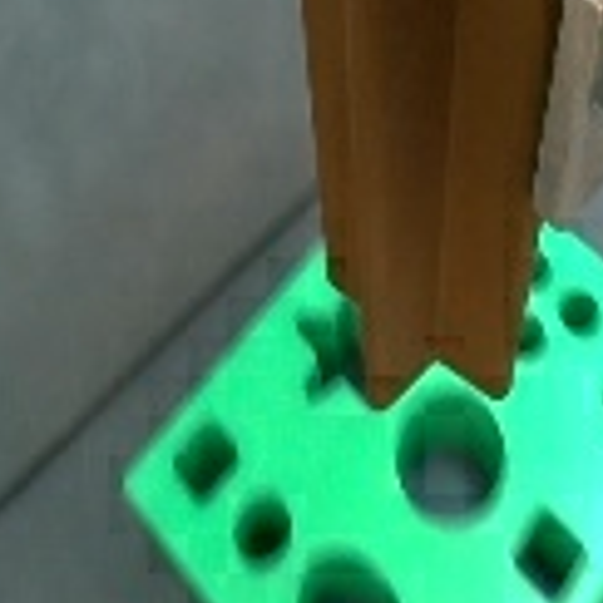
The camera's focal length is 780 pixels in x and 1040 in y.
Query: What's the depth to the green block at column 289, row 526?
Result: 39.0 centimetres.
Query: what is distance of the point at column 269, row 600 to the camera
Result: 35.7 centimetres.
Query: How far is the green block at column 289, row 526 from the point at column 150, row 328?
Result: 13.2 centimetres.
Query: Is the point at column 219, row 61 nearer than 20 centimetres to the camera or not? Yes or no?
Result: No.
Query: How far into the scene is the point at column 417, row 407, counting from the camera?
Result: 38.9 centimetres.
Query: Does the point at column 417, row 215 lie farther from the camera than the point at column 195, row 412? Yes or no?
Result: No.
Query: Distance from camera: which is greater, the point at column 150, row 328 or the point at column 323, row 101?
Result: The point at column 150, row 328.
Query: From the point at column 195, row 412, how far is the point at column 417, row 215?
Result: 27.5 centimetres.
